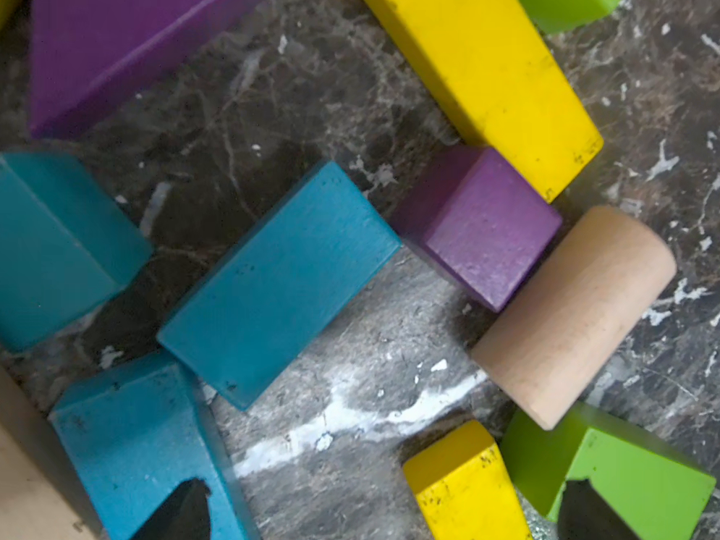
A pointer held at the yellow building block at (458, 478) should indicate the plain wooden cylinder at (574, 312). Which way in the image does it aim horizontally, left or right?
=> right
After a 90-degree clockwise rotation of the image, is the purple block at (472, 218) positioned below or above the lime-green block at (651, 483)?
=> above
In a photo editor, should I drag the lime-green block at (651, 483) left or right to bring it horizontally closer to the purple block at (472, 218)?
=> left
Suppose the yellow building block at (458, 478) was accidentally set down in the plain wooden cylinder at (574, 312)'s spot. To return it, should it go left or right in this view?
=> left
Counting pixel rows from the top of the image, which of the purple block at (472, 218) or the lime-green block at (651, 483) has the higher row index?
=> the lime-green block
